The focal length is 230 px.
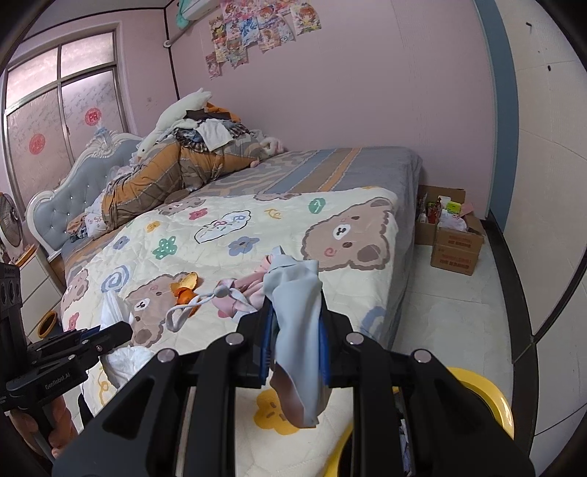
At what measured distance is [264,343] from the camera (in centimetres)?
7.9

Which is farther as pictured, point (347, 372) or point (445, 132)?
point (445, 132)

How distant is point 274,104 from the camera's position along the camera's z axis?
5.318 ft

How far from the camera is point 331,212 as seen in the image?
578mm

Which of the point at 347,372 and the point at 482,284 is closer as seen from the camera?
the point at 347,372

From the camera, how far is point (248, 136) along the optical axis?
150.3 cm

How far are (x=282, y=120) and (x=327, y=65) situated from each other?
23.88 inches

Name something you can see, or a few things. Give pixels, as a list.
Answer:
- yellow bin (485, 389)

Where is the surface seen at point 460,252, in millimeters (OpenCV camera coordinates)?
(895, 76, 976)

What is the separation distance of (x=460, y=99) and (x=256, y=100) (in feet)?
5.28

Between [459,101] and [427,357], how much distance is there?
5.339ft

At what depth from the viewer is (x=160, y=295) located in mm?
420

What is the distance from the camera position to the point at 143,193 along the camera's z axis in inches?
44.36

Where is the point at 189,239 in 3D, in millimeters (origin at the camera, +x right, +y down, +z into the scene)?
(-309, 3, 611)

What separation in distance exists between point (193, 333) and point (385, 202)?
0.46m

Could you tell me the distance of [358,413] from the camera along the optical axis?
0.05 metres

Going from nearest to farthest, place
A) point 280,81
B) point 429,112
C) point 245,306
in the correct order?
point 245,306
point 429,112
point 280,81

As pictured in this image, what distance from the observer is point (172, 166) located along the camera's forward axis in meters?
1.20
